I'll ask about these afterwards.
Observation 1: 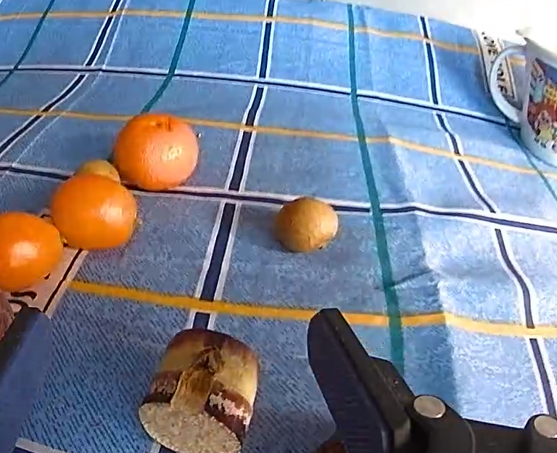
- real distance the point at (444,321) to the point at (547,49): 24.3 cm
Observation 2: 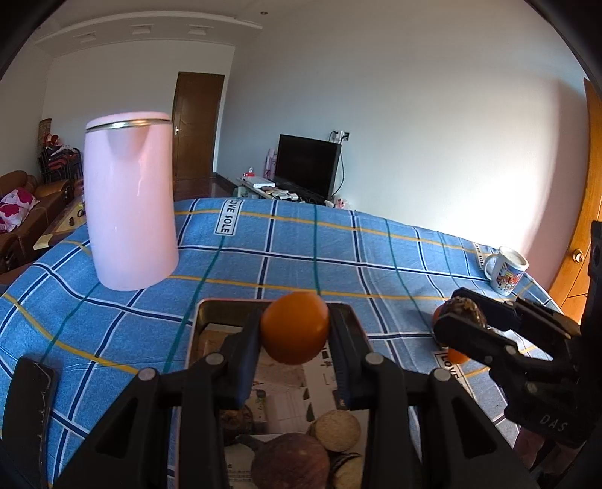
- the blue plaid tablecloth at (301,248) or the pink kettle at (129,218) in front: the pink kettle
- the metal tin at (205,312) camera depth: 20.3 cm
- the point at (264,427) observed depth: 14.2 cm
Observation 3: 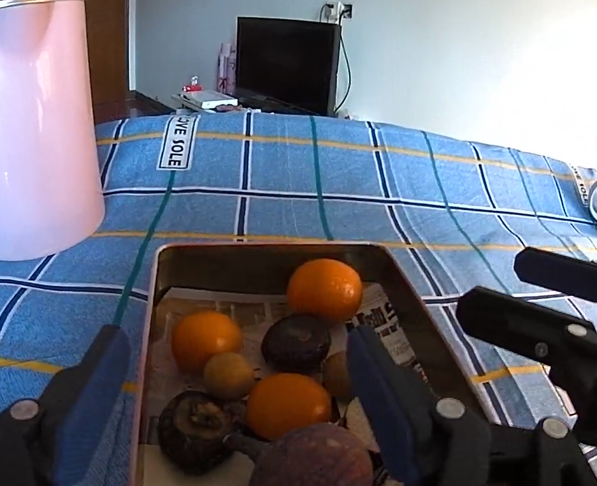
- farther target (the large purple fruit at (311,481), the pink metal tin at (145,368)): the pink metal tin
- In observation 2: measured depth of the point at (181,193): 308.3 cm
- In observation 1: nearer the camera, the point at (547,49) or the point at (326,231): the point at (326,231)
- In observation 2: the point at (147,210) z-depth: 22.6 cm
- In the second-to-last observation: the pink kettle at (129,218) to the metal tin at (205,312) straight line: 14.1 cm
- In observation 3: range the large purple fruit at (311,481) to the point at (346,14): 187.3 cm
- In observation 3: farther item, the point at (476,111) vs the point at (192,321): the point at (476,111)
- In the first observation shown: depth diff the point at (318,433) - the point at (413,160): -14.6 cm
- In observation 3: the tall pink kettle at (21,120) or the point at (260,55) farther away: the point at (260,55)
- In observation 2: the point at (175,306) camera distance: 23.7 cm
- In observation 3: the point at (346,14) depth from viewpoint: 158.5 cm
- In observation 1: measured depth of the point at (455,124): 34.8 cm
